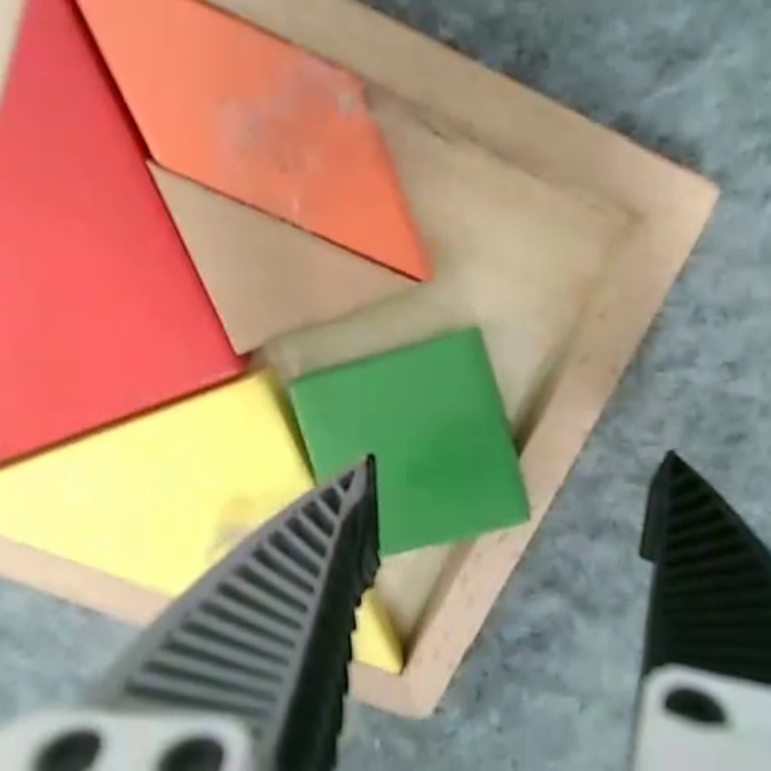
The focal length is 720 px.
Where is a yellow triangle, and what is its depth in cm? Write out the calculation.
Location: (135, 490)
Edges: (103, 430), (164, 593)
Apparent span = √((164 - 103)² + (593 - 430)²) = 174 px
Actual span ≈ 3.4 cm
Distance = focal length × actual span / apparent span = 720 × 3.4 / 174 = 14.1 cm
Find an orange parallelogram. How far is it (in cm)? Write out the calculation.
Location: (267, 129)
Edges: (226, 194), (293, 47)
Apparent span = √((293 - 226)² + (194 - 47)²) = 162 px
Actual span ≈ 2.5 cm
Distance = focal length × actual span / apparent span = 720 × 2.5 / 162 = 11.1 cm
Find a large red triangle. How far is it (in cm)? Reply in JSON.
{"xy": [57, 291], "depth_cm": 12.3}
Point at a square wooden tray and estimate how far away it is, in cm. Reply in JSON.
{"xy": [652, 243], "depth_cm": 12.4}
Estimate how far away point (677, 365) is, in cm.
14.1
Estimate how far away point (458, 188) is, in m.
0.128
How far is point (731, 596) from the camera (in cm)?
9.2
